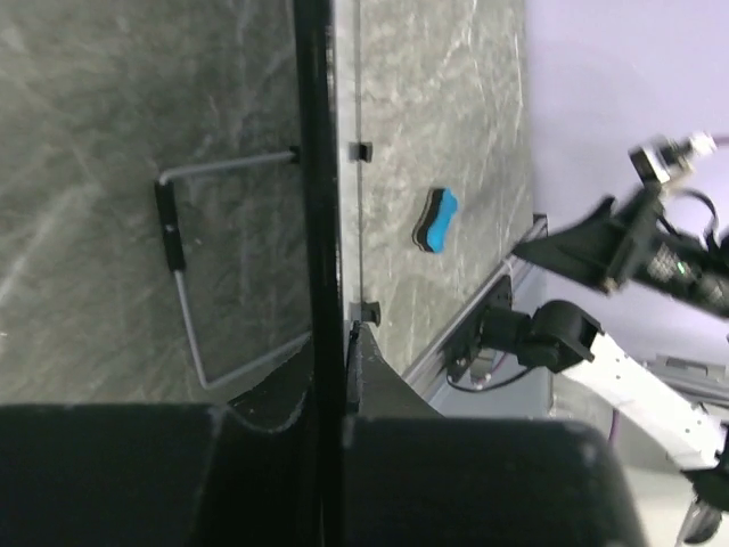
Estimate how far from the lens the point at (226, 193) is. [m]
0.305 metres
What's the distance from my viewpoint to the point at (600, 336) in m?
0.559 metres
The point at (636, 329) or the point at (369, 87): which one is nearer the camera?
The point at (369, 87)
